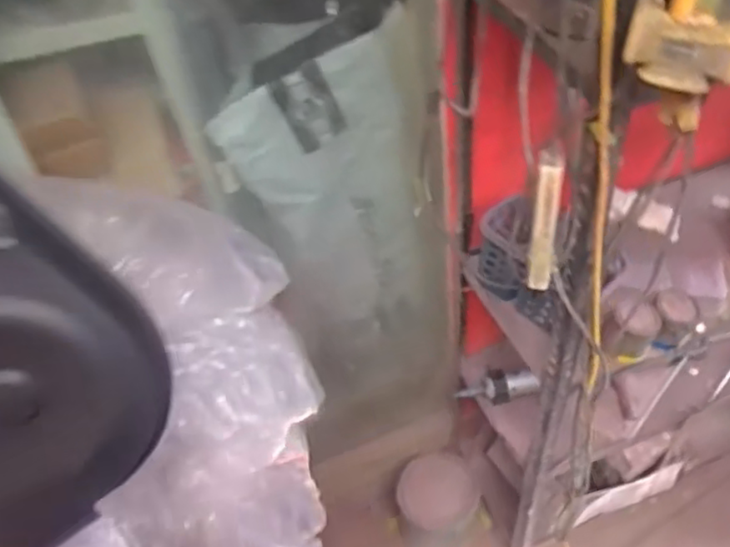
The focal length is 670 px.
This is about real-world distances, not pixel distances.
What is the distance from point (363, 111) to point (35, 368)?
1.579ft

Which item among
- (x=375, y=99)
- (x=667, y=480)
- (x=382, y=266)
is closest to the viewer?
(x=375, y=99)

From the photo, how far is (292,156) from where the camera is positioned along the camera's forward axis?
2.977 ft

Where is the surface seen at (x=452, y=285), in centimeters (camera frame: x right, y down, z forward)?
(15.9, 2.1, 116.2)

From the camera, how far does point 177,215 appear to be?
0.793 metres

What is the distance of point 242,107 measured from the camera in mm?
826

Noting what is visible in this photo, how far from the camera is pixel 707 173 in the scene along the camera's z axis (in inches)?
46.42

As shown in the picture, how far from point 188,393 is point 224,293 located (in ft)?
0.495

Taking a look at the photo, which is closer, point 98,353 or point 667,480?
point 98,353

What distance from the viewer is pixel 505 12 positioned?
0.741 metres

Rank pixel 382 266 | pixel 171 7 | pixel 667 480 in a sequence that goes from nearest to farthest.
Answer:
pixel 171 7, pixel 382 266, pixel 667 480

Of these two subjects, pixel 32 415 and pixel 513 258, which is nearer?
pixel 32 415

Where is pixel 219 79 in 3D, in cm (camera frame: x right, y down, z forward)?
(-16.1, -22.5, 82.2)

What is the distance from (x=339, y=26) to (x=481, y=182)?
334 mm

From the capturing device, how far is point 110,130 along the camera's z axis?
0.812 meters

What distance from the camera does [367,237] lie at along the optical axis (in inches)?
41.67

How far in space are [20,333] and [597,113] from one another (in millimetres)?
507

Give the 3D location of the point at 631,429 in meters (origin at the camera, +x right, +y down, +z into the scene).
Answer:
(0.502, 0.293, 1.192)

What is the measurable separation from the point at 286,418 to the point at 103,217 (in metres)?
0.281

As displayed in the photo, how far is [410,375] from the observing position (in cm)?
133.4

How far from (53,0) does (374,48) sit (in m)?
0.332

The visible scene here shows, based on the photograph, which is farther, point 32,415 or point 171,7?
point 171,7

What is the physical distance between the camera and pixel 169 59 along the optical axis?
0.805 metres
